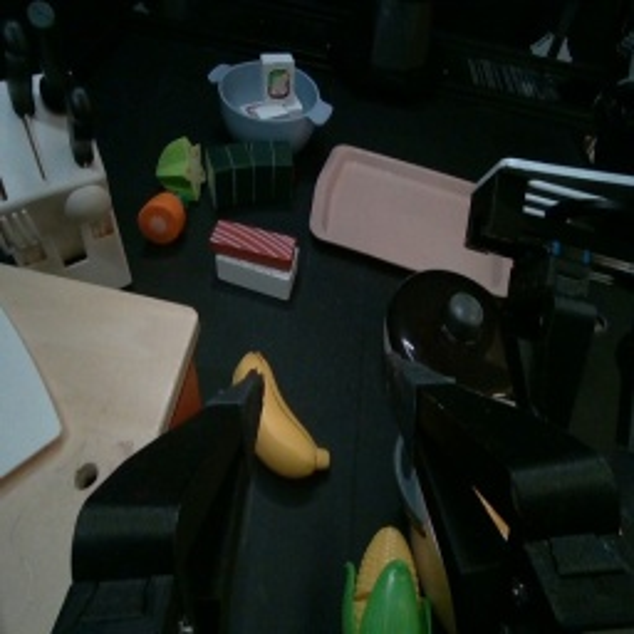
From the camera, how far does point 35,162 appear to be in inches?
10.77

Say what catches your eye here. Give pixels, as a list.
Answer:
- banana (278, 417)
- pink tray (409, 211)
- blue bowl (266, 132)

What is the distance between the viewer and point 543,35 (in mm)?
729

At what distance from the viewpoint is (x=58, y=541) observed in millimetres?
157

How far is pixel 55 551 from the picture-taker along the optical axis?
0.510 ft
